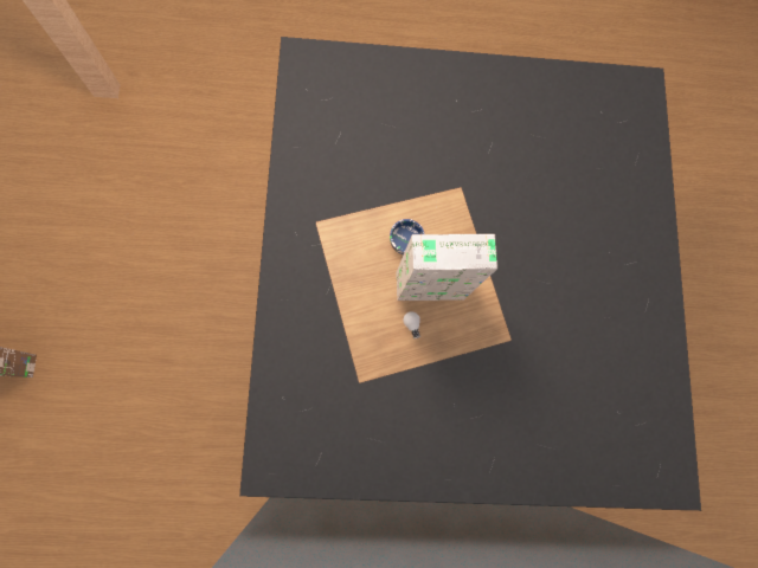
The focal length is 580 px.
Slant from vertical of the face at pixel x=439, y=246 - 90 degrees
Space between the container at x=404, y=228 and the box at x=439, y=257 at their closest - 3.3 centimeters
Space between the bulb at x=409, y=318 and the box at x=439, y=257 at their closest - 2.7 centimeters
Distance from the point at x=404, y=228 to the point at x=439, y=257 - 27.8 centimeters
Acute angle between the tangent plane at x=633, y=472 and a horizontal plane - 0 degrees
